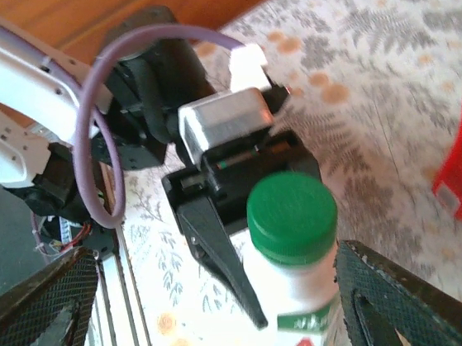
**In the left-right direction, how far is the red bottle at pixel (x=456, y=168) from the fingers?**
Right by 22.5 cm.

**Ignoring left-right and up-down, how far ahead of the fingers along the tool axis is the red bottle at pixel (x=456, y=168)?**
18.4 cm.

**What is the forward (approach-axis) distance from the jaw tips to the dark green cap at pixel (x=291, y=214)?**
4.0 cm.

